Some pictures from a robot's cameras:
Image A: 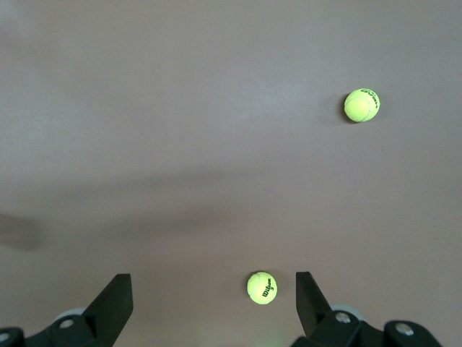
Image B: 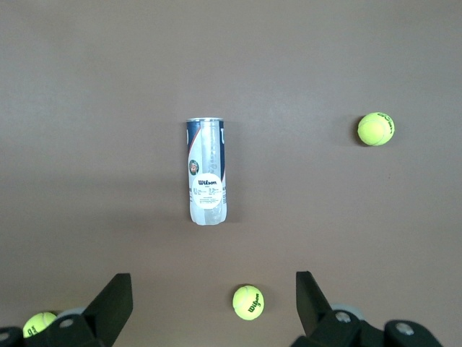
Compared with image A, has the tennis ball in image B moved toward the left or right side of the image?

right

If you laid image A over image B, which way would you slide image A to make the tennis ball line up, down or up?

up

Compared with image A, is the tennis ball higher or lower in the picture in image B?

higher

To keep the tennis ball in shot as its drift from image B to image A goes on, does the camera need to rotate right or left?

left

